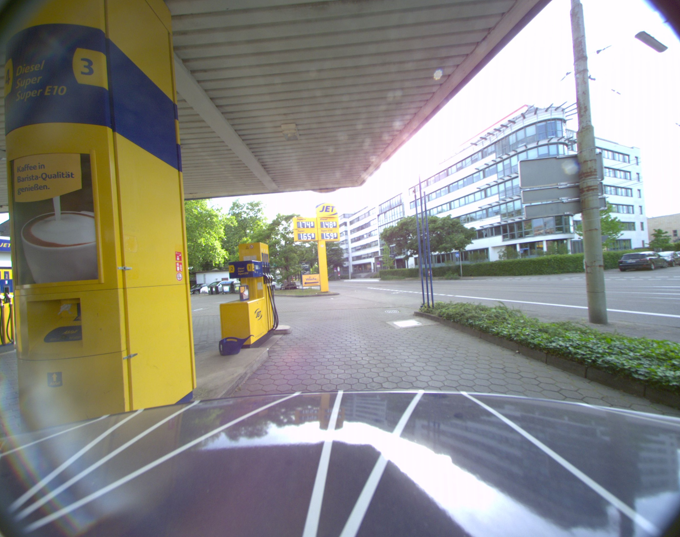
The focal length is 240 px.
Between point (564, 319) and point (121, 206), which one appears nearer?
point (121, 206)

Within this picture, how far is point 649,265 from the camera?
20.3 metres

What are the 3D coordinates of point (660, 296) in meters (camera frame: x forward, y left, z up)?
(9.65, -13.07, -1.16)

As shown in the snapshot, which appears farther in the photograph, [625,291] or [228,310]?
[625,291]

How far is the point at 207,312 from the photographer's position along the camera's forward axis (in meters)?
13.8

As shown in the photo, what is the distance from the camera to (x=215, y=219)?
3565 cm

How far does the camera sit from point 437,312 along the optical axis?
7.70 meters

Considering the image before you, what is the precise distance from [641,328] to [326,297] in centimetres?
1534

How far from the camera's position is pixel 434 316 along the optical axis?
751 cm

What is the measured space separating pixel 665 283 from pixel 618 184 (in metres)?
45.4

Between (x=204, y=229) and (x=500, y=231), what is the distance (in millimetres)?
45843

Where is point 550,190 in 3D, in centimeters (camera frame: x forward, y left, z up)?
(618, -547, 202)

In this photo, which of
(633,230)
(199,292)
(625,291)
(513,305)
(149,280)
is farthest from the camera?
(633,230)

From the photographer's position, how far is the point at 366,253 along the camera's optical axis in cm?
7413

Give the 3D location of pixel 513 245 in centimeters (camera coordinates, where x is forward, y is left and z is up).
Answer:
(3453, -2523, 338)

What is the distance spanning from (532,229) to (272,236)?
34.0 meters

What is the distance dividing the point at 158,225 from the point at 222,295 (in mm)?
26946

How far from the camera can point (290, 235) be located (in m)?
31.2

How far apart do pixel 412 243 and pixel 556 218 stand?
2785 centimetres

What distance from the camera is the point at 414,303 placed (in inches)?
512

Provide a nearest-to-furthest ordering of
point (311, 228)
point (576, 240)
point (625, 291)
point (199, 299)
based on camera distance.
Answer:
point (625, 291)
point (311, 228)
point (199, 299)
point (576, 240)

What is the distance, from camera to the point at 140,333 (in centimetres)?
215
